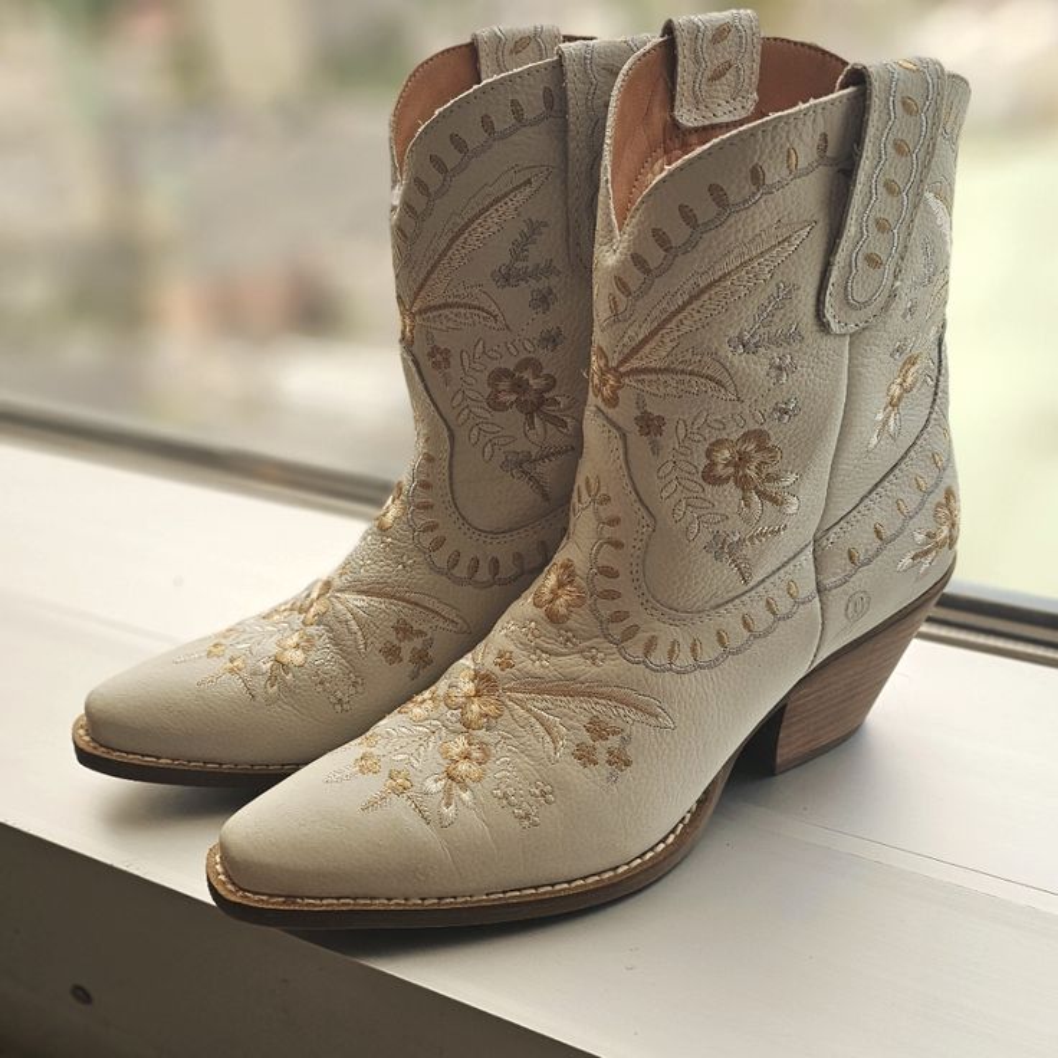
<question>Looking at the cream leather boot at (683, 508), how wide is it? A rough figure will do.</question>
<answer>Close to 107 millimetres.</answer>
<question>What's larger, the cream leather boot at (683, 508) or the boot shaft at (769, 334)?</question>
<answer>The cream leather boot is larger.</answer>
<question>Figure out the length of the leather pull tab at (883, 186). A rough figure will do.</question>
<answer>About 77 millimetres.</answer>
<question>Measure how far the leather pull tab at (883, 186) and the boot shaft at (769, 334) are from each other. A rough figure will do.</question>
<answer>Around 51 millimetres.</answer>
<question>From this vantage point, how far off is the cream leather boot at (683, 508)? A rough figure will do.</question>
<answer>Estimated at 556 millimetres.</answer>
